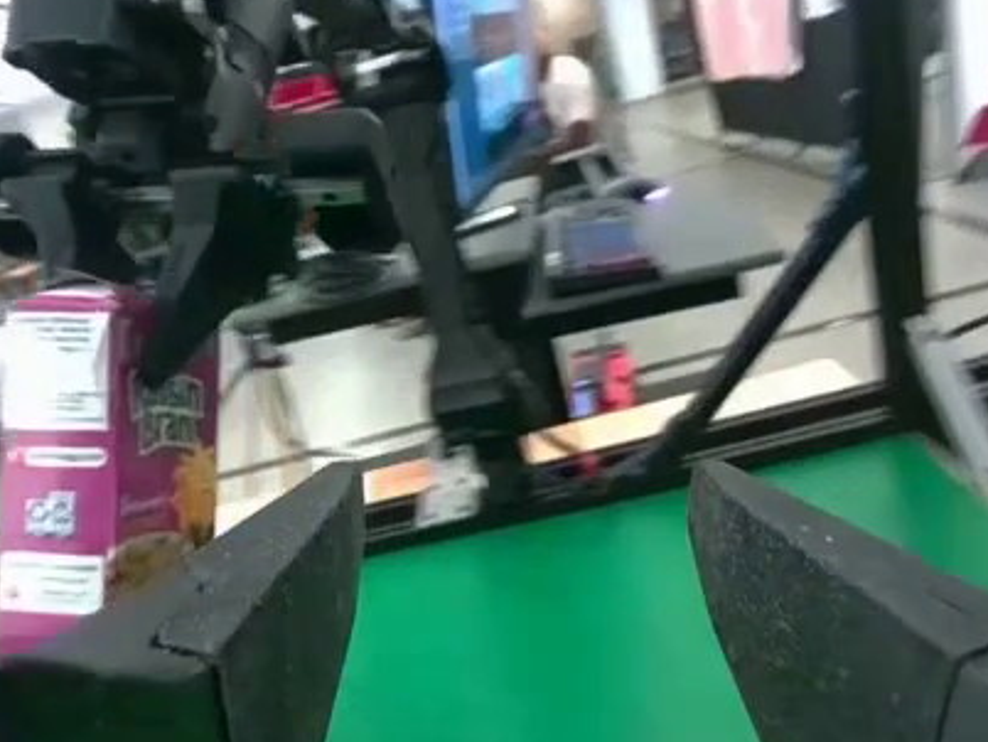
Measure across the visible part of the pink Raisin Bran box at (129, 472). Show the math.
Actual size: about 7.3 cm
Edges: (2, 468), (214, 476)
Apparent size = sqrt((214 - 2)^2 + (476 - 468)^2) = 212 px
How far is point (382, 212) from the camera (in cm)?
32.6
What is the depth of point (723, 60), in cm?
482.2
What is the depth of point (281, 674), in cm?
7.3
